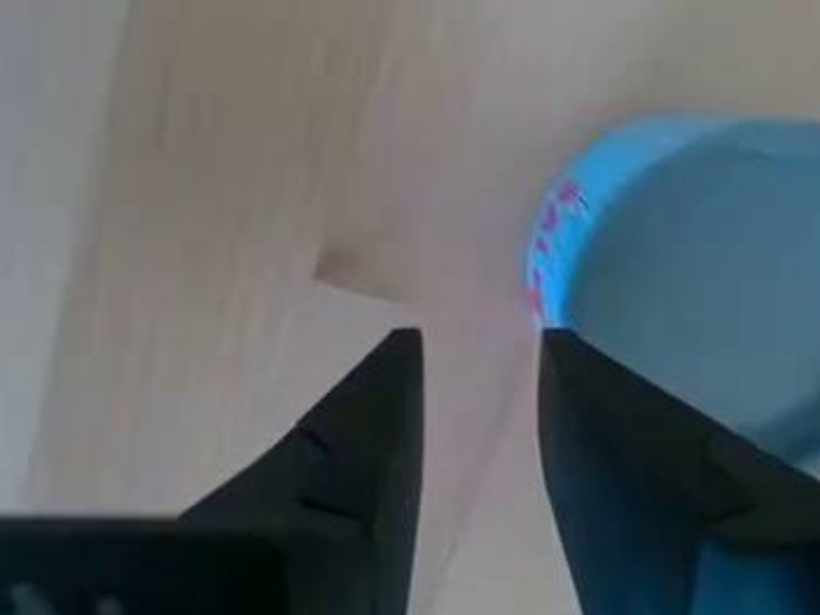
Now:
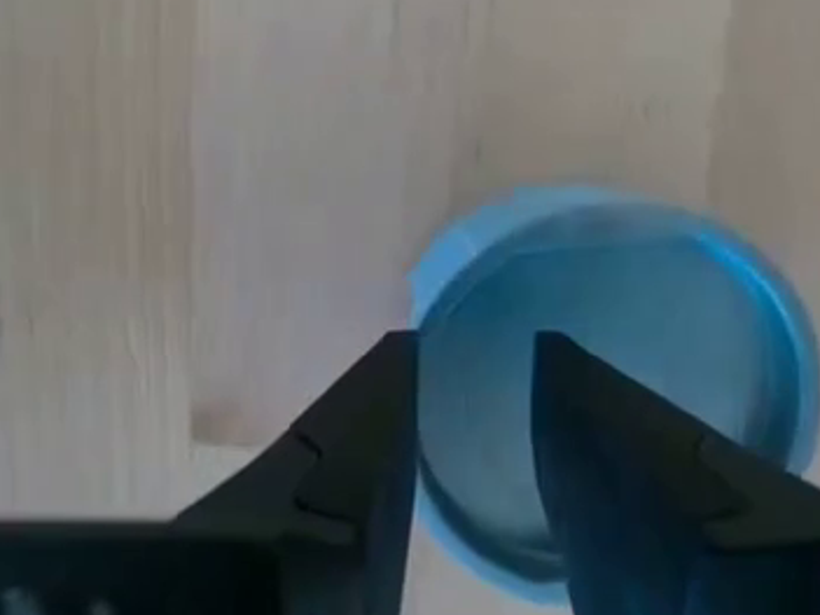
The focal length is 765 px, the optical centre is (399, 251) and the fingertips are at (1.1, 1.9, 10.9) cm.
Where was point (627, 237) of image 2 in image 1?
[773, 163]
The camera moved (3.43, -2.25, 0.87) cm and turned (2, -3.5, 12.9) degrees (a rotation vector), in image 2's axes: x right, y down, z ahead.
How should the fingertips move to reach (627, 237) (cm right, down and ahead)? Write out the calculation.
Match in image 1: (773, 163)
Lens distortion: small
Corrected for the turn = (773, 163) rotated by (-2, 3.5, -12.9) degrees = (803, 99)
Disparity in x = 803 − 627 = 176 px
Pixels from centre = 803 − 399 = 404 px
Depth = (focal length × move right − pixels from centre × move ahead) / disparity = (765 × 3.43 − 404 × 0.87) / 176 = (2623.95 − 351.48) / 176 = 2272.47 / 176 = 12.9 cm
Right of the camera = (x − centre x) × depth / focal length = (627 − 399) × 12.9 / 765 = 3.8 cm
Down from the camera = (y − centre y) × depth / focal length = (237 − 251) × 12.9 / 765 = -0.2 cm
From the fingertips = (right, down, depth) − fingertips = (3.8, -0.2, 12.9) − (1.1, 1.9, 10.9) = (2.7, -2.1, 2.0) cm
If I closed now, would that point be between the fingertips? no
